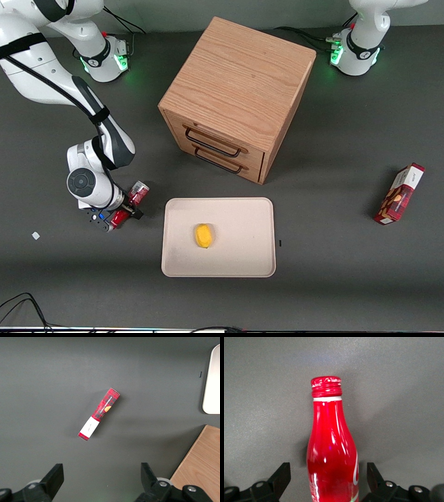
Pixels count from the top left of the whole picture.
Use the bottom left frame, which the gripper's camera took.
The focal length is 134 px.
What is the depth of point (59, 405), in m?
0.545
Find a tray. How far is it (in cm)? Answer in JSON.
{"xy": [211, 382], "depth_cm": 52.7}
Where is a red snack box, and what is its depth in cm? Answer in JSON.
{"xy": [99, 414], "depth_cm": 47.7}
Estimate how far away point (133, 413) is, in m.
0.556
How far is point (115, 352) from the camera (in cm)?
49.7
